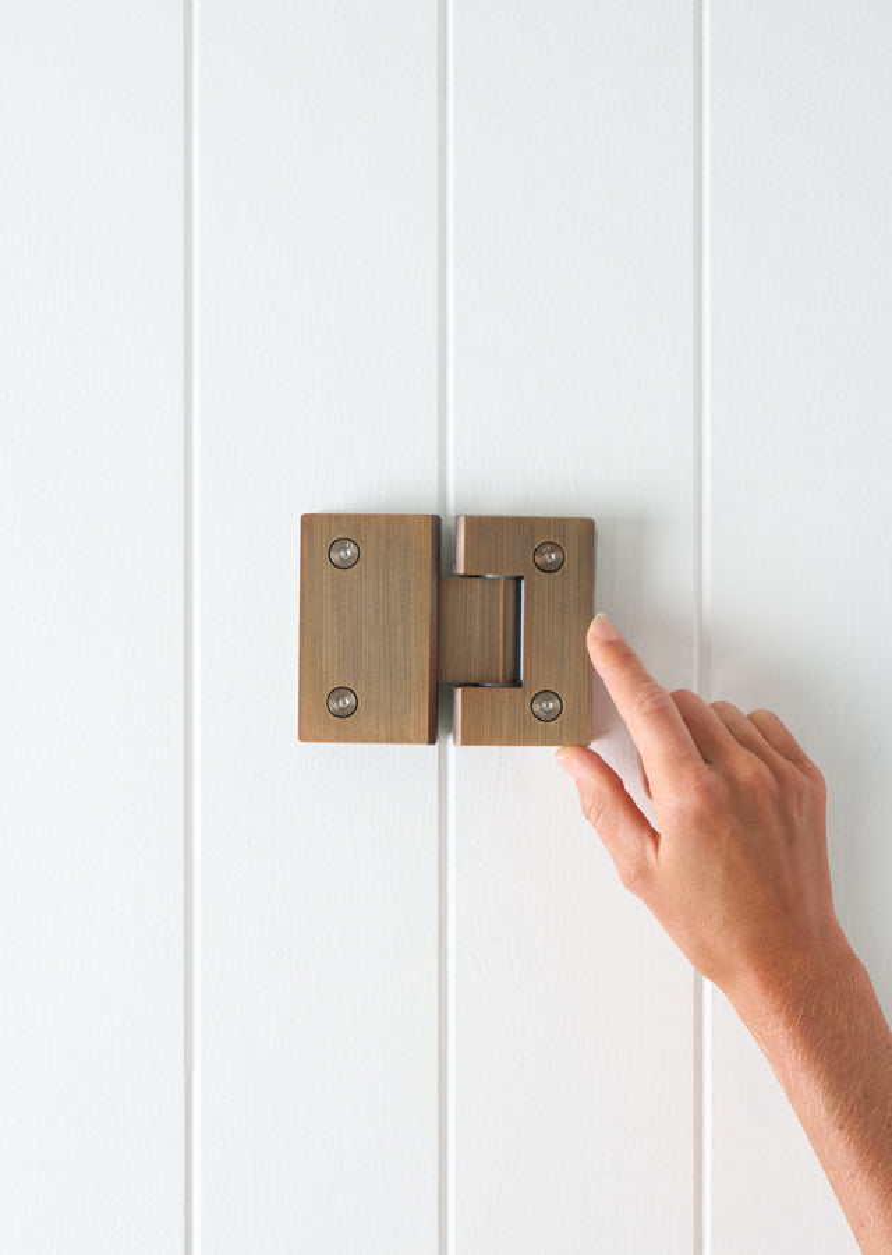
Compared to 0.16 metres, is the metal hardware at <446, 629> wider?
nope
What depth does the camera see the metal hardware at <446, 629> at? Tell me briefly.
Close to 0.541 metres.
